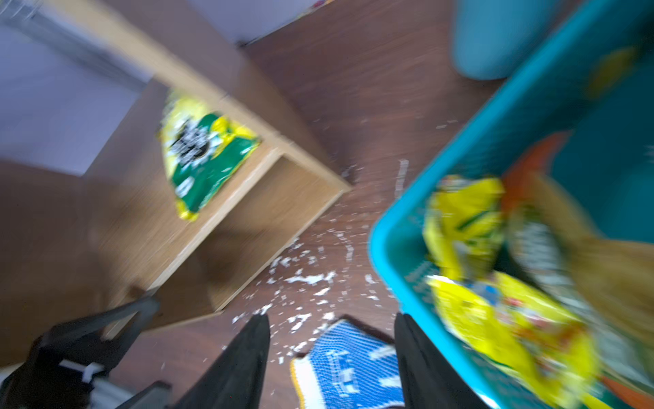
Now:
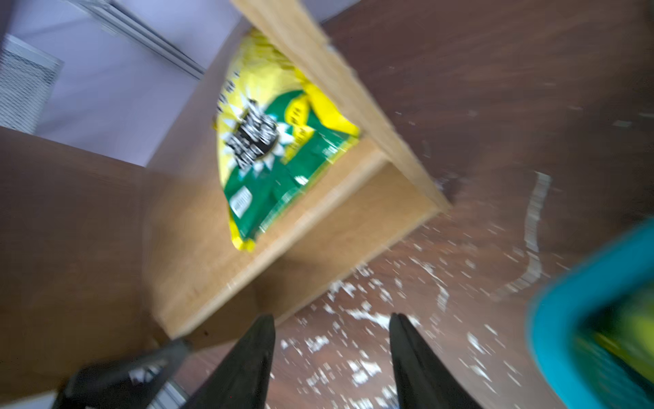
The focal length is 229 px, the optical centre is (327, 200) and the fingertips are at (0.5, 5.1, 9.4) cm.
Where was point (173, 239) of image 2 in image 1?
[126, 231]
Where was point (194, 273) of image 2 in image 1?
[148, 254]
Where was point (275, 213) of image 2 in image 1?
[211, 194]
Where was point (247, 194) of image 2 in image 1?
[189, 181]
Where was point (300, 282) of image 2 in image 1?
[245, 264]
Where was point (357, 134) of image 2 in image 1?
[258, 138]
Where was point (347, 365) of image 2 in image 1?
[286, 320]
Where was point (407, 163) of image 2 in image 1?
[298, 155]
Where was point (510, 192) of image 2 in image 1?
[386, 173]
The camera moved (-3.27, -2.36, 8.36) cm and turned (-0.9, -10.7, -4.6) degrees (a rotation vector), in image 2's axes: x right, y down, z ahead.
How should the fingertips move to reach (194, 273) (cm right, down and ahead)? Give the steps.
Match in image 1: (148, 254)
Lens distortion: small
Without the rotation = (148, 254) rotated by (0.9, 10.7, 4.6) degrees = (206, 233)
Shift in y = 233 - 273 = -40 px
Pixels from centre = 233 - 200 = 33 px
Depth = (focal length * move down - pixels from centre * move ahead) / shift = (229 * (-2.36) - 33 * 8.36) / (-40) = (-540.44 - 275.88) / (-40) = -816.32 / (-40) = 20.4 cm
Right of the camera ≈ -11.9 cm
Down from the camera ≈ 6.1 cm
Offset = (right, down, depth) - fingertips = (-11.9, 6.1, 20.4) - (0.5, 5.1, 9.4) = (-12.4, 1.0, 11.0) cm
Is that point where the fingertips would close? no
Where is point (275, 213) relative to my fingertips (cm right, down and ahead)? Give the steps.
Match in image 1: (211, 194)
Lens distortion: small
Without the rotation = (211, 194) rotated by (0.9, 10.7, 4.6) degrees = (261, 184)
Shift in y = 184 - 213 = -29 px
Pixels from centre = 184 - 200 = -16 px
Depth = (focal length * move down - pixels from centre * move ahead) / shift = (229 * (-2.36) - (-16) * 8.36) / (-29) = (-540.44 - (-133.76)) / (-29) = -406.68 / (-29) = 14.0 cm
Right of the camera = (x - centre x) * depth / focal length = (275 - 327) * 14.0 / 229 = -3.2 cm
Down from the camera = (y - centre y) * depth / focal length = (213 - 200) * 14.0 / 229 = 0.8 cm
Offset = (right, down, depth) - fingertips = (-3.2, 0.8, 14.0) - (0.5, 5.1, 9.4) = (-3.7, -4.3, 4.6) cm
Is that point where the fingertips would close? no
